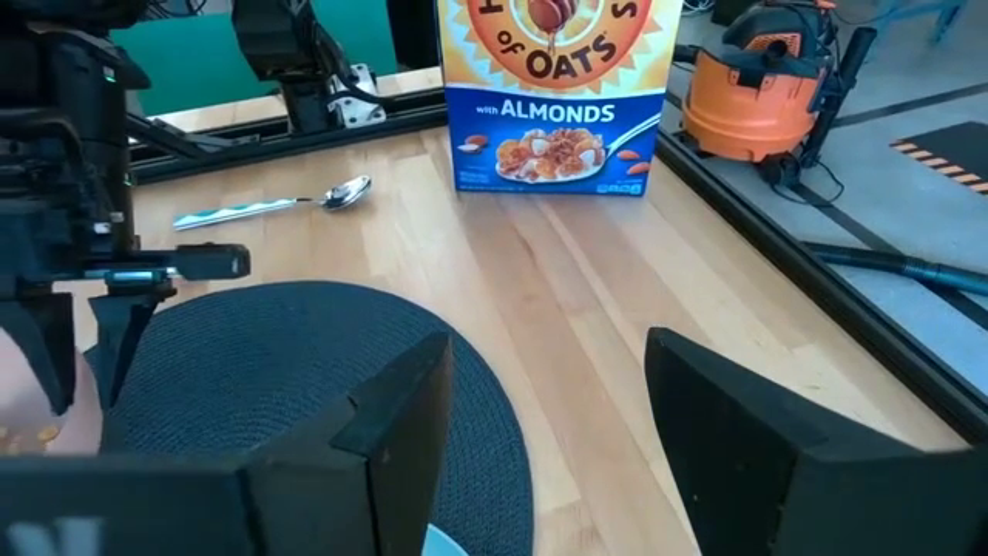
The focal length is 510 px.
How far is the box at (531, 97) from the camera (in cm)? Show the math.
Actual size ≈ 19.1 cm
Opposite edges: (446, 97), (663, 97)
Size in pixels = 663 - 446 = 217 px
Depth = focal length × actual size / size in pixels = 510 × 19.1 / 217 = 44.9 cm
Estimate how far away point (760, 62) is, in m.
1.738
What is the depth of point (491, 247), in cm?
46.7
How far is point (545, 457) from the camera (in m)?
0.317
